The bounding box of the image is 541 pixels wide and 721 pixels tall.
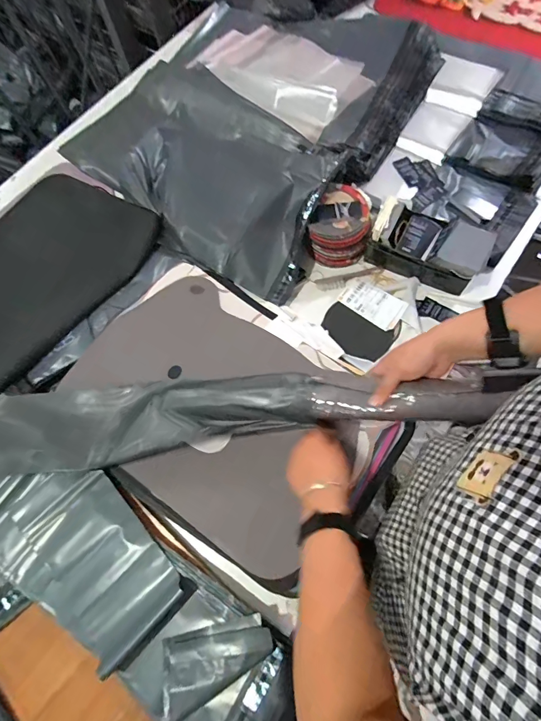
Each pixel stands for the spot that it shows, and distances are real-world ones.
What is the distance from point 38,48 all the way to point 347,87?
5.621 feet

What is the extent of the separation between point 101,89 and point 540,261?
90.96 inches

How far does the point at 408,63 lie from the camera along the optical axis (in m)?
0.992

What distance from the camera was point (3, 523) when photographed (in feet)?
2.172

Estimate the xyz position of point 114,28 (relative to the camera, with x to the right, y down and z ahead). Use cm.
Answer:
(-62.0, -132.0, 153.2)

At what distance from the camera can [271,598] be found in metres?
0.651

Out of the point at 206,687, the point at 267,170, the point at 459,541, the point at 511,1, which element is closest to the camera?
the point at 459,541

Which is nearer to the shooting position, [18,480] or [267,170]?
[18,480]

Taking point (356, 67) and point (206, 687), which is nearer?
point (206, 687)

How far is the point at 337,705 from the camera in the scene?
312 millimetres

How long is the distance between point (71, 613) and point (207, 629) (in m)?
0.213

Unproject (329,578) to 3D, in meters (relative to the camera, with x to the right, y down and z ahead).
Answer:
(0.064, 0.234, 0.412)

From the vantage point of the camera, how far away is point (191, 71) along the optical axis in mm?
1055

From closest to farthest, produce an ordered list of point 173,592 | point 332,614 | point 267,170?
point 332,614 → point 173,592 → point 267,170

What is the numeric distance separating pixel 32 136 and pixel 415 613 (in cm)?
233.1

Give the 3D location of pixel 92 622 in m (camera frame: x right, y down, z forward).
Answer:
(-0.274, 0.404, 0.595)

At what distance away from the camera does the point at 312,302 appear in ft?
2.757

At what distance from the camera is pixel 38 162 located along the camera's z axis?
3.492 feet

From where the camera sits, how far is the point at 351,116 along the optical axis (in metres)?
0.961

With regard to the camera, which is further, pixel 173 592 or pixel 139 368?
pixel 139 368

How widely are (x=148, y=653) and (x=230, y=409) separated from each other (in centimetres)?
38.6

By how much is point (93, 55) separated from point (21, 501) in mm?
2150

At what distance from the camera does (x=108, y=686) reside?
0.604m
